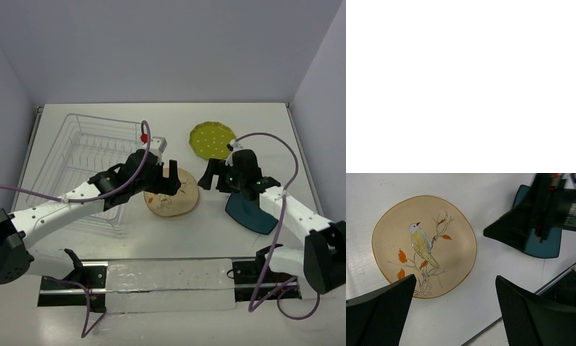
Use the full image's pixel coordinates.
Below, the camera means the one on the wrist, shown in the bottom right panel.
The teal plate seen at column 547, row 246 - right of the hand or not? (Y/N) Y
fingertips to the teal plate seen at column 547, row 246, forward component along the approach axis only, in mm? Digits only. 201
